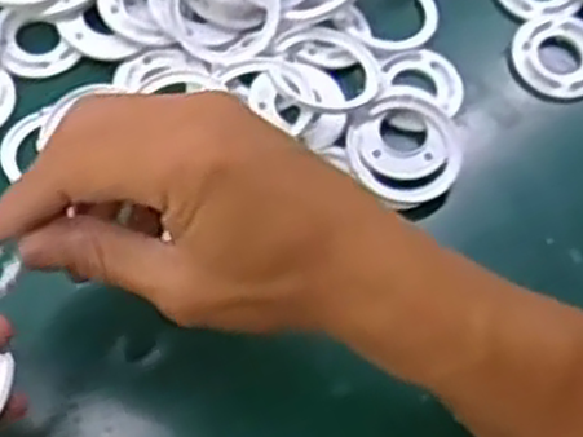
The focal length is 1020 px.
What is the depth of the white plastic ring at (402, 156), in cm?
45.0
